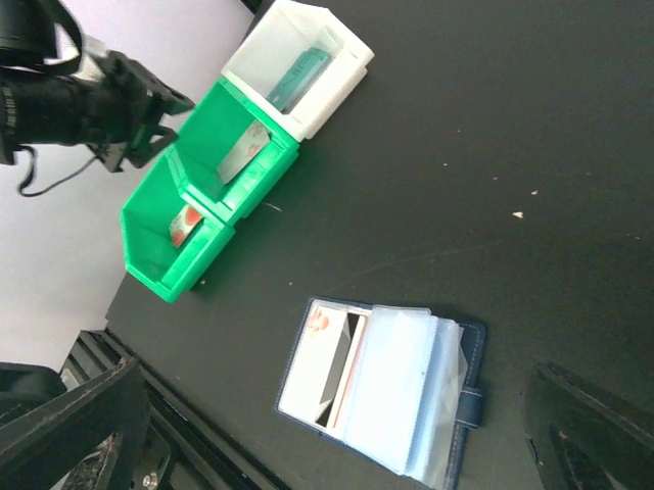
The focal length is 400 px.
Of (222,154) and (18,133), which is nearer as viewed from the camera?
(18,133)

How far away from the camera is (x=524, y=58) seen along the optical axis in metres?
0.316

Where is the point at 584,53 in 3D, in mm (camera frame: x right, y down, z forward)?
(188, -139, 284)

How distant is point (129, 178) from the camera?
716 mm

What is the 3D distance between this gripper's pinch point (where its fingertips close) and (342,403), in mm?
206

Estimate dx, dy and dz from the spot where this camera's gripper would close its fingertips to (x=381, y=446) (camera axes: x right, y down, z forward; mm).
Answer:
(33, 90, 148)

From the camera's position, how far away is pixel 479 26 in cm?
36.5

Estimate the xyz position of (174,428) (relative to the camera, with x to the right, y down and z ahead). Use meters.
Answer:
(-0.150, 0.184, 0.401)

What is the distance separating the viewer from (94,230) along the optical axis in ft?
2.248

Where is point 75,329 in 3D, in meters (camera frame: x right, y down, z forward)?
(-0.426, 0.143, 0.682)

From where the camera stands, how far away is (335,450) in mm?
285

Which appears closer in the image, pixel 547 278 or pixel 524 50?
pixel 547 278

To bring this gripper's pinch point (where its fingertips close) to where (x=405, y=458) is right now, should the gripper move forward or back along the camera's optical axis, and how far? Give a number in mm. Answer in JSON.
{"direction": "forward", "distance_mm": 132}

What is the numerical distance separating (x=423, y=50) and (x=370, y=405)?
342 millimetres

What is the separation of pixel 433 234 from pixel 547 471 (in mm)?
232

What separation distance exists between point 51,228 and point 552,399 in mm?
746

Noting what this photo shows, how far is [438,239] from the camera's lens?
30.0 centimetres

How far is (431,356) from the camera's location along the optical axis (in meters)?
0.245

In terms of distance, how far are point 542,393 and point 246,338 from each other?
34.1 centimetres

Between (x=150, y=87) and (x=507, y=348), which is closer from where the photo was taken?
(x=507, y=348)

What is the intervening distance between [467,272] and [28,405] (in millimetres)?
392

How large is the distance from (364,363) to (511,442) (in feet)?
0.332

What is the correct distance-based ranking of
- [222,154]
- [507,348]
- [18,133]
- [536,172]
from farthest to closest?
[222,154]
[18,133]
[536,172]
[507,348]

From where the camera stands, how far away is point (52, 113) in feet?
1.025

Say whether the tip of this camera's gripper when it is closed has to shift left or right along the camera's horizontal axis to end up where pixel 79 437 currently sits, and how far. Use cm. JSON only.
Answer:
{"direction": "left", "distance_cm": 4.6}

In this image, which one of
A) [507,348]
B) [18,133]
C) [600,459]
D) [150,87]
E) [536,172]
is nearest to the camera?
[600,459]

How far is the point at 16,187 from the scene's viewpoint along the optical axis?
0.607 m
